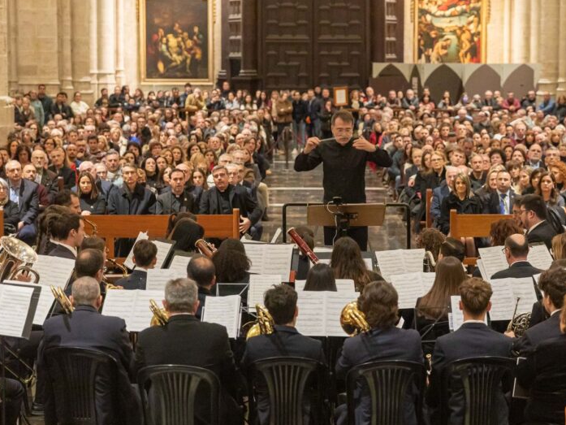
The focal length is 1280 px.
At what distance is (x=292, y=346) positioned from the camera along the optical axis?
793 centimetres

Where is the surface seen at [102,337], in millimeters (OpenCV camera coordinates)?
(-1133, 787, 8124)

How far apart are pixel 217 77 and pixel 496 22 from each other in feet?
30.7

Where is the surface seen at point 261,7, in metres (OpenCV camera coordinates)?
(-0.65, -6.28, 39.49)

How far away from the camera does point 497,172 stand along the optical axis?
551 inches

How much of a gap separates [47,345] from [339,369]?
1.85m

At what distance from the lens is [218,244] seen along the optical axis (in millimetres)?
13612

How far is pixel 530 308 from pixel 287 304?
197 cm

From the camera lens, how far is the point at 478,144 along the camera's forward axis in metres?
19.4

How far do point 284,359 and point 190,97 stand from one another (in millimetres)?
26495

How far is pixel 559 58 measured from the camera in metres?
33.0

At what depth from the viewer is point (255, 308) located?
8.98 m

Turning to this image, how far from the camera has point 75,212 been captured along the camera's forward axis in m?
11.7

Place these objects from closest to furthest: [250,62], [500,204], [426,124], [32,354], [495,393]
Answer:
1. [495,393]
2. [32,354]
3. [500,204]
4. [426,124]
5. [250,62]

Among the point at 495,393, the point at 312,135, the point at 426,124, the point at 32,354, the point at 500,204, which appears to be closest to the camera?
the point at 495,393

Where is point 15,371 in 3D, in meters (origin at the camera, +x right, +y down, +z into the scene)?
(-1.96, 1.17, 9.50)

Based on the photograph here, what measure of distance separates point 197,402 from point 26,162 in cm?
968

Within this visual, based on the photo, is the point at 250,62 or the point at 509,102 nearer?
the point at 509,102

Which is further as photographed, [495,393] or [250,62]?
[250,62]

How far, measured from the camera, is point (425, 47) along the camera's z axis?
41748mm

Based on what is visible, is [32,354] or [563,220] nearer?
[32,354]

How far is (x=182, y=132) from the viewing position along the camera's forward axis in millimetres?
25893

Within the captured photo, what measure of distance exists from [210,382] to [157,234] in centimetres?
609
